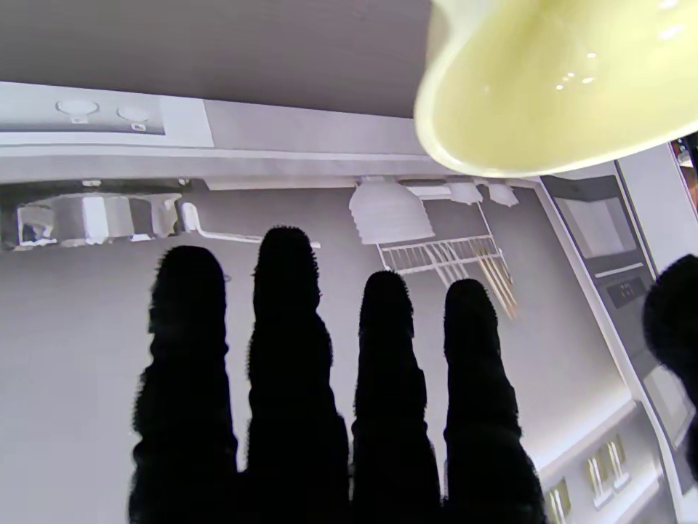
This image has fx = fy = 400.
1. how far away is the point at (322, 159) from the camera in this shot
About 45.3 cm
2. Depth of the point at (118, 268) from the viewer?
About 32.3 cm
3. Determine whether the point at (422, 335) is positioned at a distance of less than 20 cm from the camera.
No
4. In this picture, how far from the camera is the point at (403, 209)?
About 47.2 cm
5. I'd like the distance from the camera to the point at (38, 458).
About 26.4 cm
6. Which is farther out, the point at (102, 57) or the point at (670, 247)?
The point at (670, 247)
